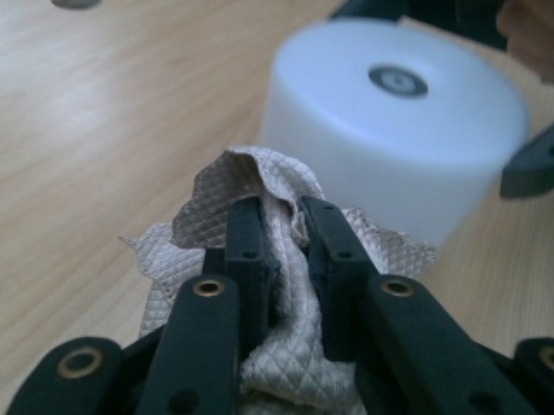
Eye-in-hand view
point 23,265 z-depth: 18.3 cm
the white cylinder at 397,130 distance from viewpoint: 10.6 cm
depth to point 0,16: 32.9 cm
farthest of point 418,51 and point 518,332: point 518,332
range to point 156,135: 26.2 cm
